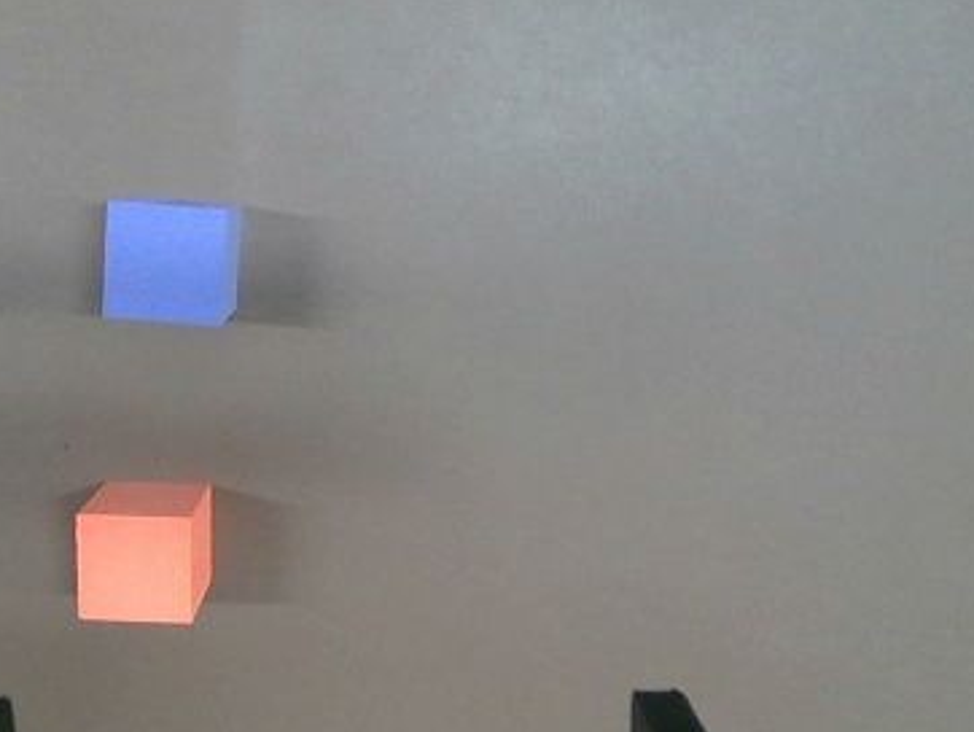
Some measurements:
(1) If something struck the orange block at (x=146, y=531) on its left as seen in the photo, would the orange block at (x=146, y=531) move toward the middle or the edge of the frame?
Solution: The middle.
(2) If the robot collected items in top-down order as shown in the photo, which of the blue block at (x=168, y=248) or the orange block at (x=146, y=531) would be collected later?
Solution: The orange block.
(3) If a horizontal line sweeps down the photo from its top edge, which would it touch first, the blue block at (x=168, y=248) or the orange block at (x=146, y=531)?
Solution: The blue block.
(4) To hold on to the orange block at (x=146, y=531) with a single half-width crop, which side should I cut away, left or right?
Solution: Right.
